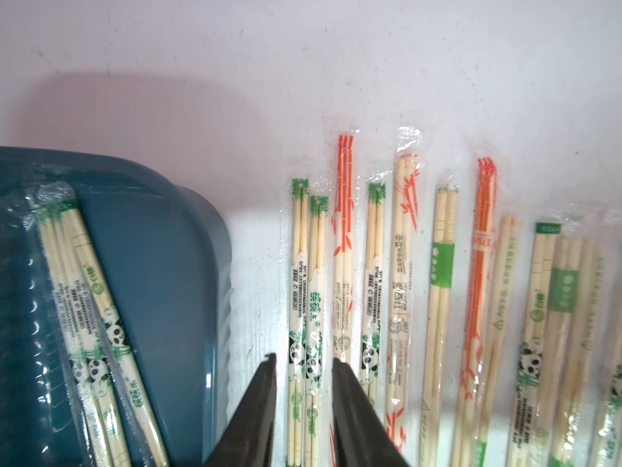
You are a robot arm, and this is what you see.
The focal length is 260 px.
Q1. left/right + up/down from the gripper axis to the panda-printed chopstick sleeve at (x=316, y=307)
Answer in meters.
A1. It's 0.011 meters right and 0.035 meters down in the gripper's frame.

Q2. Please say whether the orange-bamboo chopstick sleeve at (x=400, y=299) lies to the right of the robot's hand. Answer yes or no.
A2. yes

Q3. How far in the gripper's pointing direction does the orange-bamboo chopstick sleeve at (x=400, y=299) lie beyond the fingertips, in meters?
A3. 0.072 meters forward.

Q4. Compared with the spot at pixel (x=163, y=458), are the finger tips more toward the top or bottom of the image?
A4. The finger tips are closer to the top edge than the spot at pixel (x=163, y=458).

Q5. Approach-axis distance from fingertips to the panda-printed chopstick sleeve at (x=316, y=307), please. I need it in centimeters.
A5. 7.2 centimeters along the approach axis.

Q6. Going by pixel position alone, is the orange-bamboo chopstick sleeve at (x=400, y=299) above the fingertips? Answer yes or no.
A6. Yes.

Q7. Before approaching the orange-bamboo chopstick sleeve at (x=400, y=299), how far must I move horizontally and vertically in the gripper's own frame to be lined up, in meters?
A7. Shift 0.065 meters right and 0.027 meters down.

